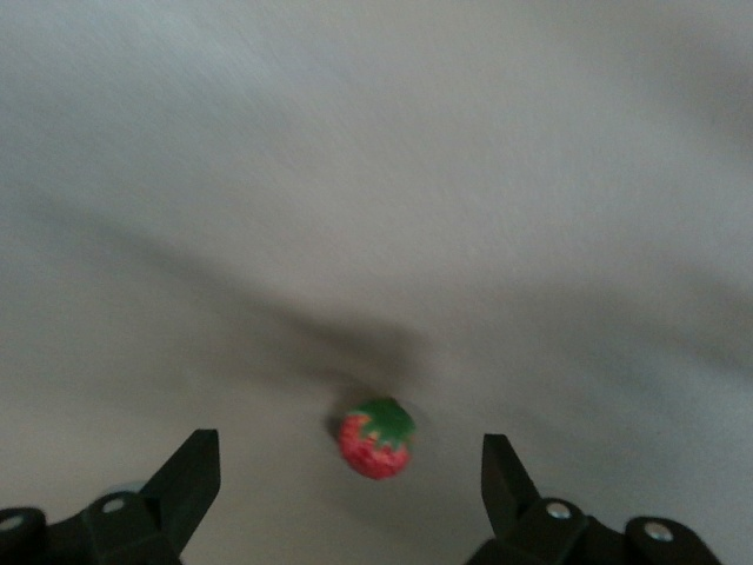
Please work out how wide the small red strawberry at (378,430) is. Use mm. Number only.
32
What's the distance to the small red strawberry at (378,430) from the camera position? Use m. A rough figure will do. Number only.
0.18
